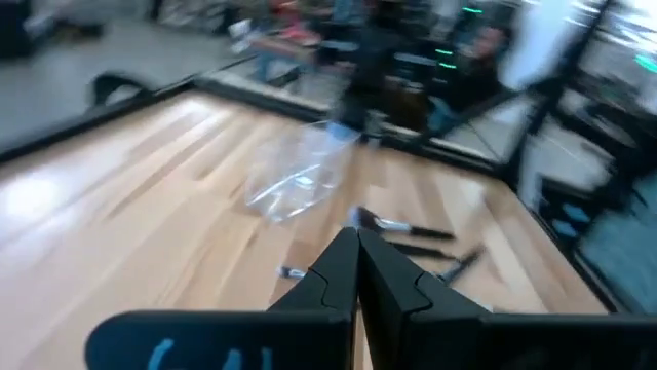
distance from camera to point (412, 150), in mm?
729 millimetres.
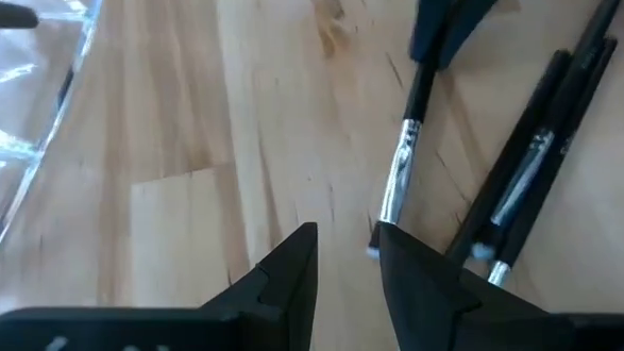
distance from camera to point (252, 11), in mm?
162 millimetres.
